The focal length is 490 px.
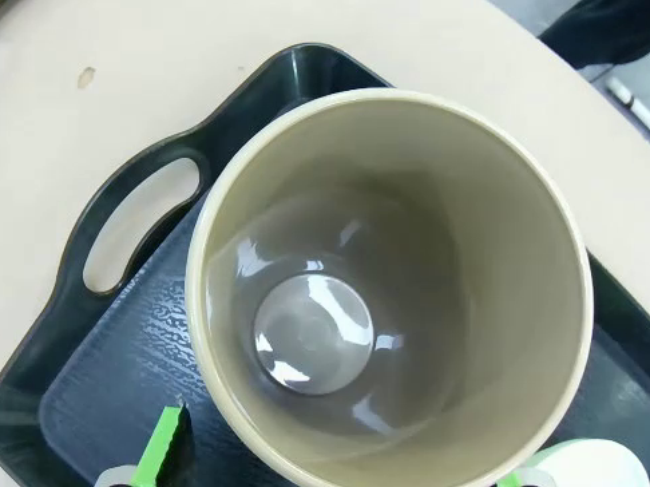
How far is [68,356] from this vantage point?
225 millimetres

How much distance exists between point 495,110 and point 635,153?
5.14 inches

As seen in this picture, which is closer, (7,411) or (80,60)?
(7,411)

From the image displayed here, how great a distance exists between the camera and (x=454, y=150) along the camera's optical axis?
0.353 feet

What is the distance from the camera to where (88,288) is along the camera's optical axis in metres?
0.22

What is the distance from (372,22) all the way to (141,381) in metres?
0.27

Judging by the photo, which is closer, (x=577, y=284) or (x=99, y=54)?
(x=577, y=284)

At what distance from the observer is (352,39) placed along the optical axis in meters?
0.30

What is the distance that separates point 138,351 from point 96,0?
0.24 meters

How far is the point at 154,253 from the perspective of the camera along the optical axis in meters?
0.25

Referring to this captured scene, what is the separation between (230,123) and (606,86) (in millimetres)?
1524

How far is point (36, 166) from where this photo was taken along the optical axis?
25.0 centimetres

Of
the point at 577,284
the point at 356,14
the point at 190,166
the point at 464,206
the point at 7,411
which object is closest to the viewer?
the point at 577,284

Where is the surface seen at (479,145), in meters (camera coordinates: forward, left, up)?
(0.102, -0.034, 0.022)

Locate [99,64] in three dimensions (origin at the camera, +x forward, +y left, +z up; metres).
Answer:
(0.271, 0.141, 0.115)

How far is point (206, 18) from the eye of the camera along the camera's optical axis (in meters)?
0.29

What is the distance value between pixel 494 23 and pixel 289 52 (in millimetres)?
172

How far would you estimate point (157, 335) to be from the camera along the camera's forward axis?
23.6 cm

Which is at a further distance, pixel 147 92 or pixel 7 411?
pixel 147 92

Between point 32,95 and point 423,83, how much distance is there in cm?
25.0

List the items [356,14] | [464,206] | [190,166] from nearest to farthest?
[464,206], [190,166], [356,14]

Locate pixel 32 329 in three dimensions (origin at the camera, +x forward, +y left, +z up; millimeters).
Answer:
(205, 143, -40)

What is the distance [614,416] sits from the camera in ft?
0.87
